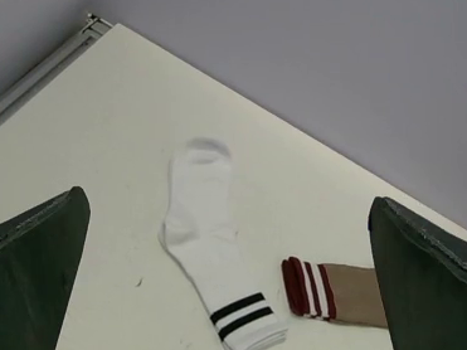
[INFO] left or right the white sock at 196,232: left
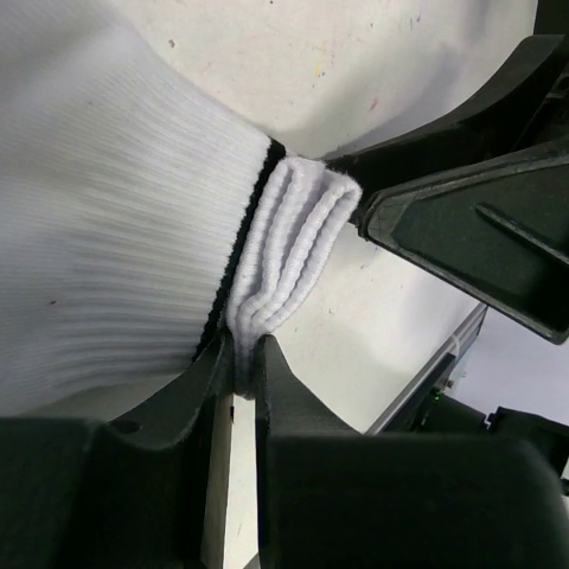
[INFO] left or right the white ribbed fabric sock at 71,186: left
